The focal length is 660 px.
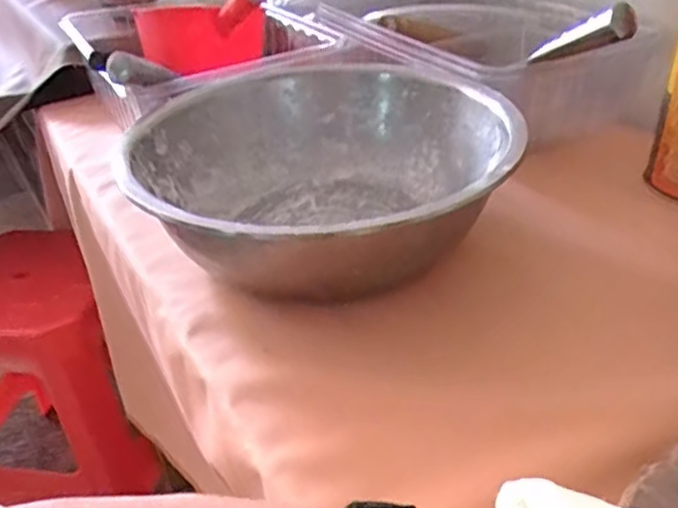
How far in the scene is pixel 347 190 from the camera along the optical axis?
0.700m

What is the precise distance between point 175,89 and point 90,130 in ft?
0.954

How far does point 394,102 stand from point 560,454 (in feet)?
1.372

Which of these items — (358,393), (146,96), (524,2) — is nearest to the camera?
(358,393)

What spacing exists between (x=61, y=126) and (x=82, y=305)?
10.08 inches

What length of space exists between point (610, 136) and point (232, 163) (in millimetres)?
431

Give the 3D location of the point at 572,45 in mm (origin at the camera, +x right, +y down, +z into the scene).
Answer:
(213, -190, 602)

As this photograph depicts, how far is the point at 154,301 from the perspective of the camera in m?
0.565

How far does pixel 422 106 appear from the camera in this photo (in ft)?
2.246

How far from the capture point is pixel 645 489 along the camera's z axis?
33.1 centimetres

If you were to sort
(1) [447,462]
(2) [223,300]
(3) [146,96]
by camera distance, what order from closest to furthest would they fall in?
(1) [447,462]
(2) [223,300]
(3) [146,96]

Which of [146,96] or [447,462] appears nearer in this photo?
[447,462]

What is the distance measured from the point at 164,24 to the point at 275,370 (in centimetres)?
57.5

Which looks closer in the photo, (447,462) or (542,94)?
(447,462)

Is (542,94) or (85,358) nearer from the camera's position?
(542,94)

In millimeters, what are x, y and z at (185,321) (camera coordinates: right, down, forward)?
(-123, 54, 529)

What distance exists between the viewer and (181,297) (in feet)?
1.812

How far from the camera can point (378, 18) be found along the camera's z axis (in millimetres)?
802

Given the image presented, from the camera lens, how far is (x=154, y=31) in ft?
2.811

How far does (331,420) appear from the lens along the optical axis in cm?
41.4

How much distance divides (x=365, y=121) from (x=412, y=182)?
0.299 ft

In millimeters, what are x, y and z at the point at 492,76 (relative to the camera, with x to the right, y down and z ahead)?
(156, -180, 669)

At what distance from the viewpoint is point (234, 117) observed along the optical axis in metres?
0.697
